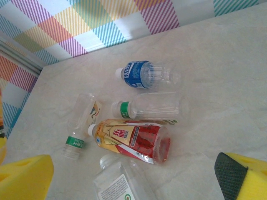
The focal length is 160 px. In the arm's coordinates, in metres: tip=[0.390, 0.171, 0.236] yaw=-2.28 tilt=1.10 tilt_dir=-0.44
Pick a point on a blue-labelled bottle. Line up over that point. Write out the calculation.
Blue-labelled bottle: at (142, 75)
Where the gripper would land: (198, 190)
Offset right in the image ≈ -0.062 m
Offset up in the image ≈ 0.220 m
Image right, in the arm's axes = (cos(yaw), sin(yaw)) = (cos(-2.28), sin(-2.28)) = (-0.651, -0.759)
Image up, in the arm's axes = (-sin(yaw), cos(yaw)) = (0.759, -0.651)
Move = offset right · image right + offset up · image up = -0.062 · (-0.651, -0.759) + 0.220 · (0.759, -0.651) = (0.207, -0.096) m
Target = tip + move = (0.390, 0.171) + (0.207, -0.096) = (0.597, 0.075) m
Length of the move = √(0.207² + (-0.096)²) = 0.228 m
Lined up before moving (within 0.02 m)? 0.228 ≥ 0.02, so no
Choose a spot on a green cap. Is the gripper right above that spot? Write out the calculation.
Green cap: at (81, 125)
Where the gripper would land: (198, 190)
Offset right in the image ≈ -0.231 m
Offset up in the image ≈ 0.143 m
Image right, in the arm's axes = (cos(yaw), sin(yaw)) = (cos(-2.28), sin(-2.28)) = (-0.651, -0.759)
Image up, in the arm's axes = (-sin(yaw), cos(yaw)) = (0.759, -0.651)
Move = offset right · image right + offset up · image up = -0.231 · (-0.651, -0.759) + 0.143 · (0.759, -0.651) = (0.259, 0.082) m
Target = tip + move = (0.390, 0.171) + (0.259, 0.082) = (0.649, 0.253) m
Length of the move = √(0.259² + 0.082²) = 0.272 m
Lined up (within 0.02 m)? 0.272 ≥ 0.02, so no
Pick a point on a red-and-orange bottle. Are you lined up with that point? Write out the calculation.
Red-and-orange bottle: at (133, 139)
Where the gripper would land: (198, 190)
Offset right in the image ≈ -0.081 m
Offset up in the image ≈ 0.076 m
Image right, in the arm's axes = (cos(yaw), sin(yaw)) = (cos(-2.28), sin(-2.28)) = (-0.651, -0.759)
Image up, in the arm's axes = (-sin(yaw), cos(yaw)) = (0.759, -0.651)
Move = offset right · image right + offset up · image up = -0.081 · (-0.651, -0.759) + 0.076 · (0.759, -0.651) = (0.110, 0.012) m
Target = tip + move = (0.390, 0.171) + (0.110, 0.012) = (0.500, 0.183) m
Length of the move = √(0.110² + 0.012²) = 0.111 m
Lined up (within 0.02 m)? 0.111 ≥ 0.02, so no
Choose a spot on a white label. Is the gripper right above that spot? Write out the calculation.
White label: at (121, 181)
Where the gripper would land: (198, 190)
Offset right in the image ≈ -0.114 m
Offset up in the image ≈ 0.014 m
Image right, in the arm's axes = (cos(yaw), sin(yaw)) = (cos(-2.28), sin(-2.28)) = (-0.651, -0.759)
Image up, in the arm's axes = (-sin(yaw), cos(yaw)) = (0.759, -0.651)
Move = offset right · image right + offset up · image up = -0.114 · (-0.651, -0.759) + 0.014 · (0.759, -0.651) = (0.085, 0.077) m
Target = tip + move = (0.390, 0.171) + (0.085, 0.077) = (0.475, 0.248) m
Length of the move = √(0.085² + 0.077²) = 0.115 m
Lined up (within 0.02 m)? 0.115 ≥ 0.02, so no
